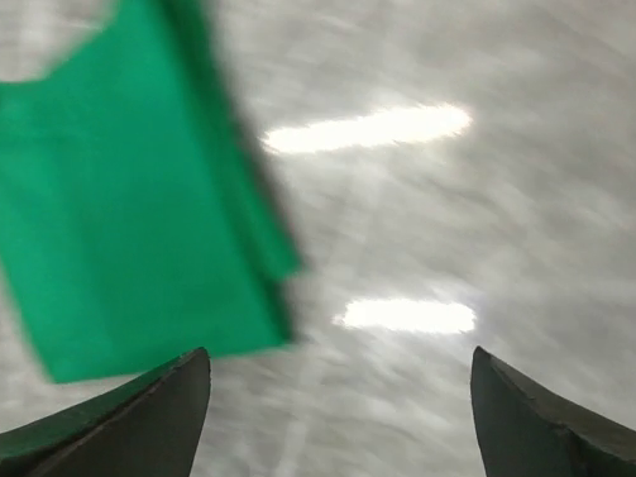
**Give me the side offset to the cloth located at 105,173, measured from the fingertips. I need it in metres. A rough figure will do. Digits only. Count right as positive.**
-0.16

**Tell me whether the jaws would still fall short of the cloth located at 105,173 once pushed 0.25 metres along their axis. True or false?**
false

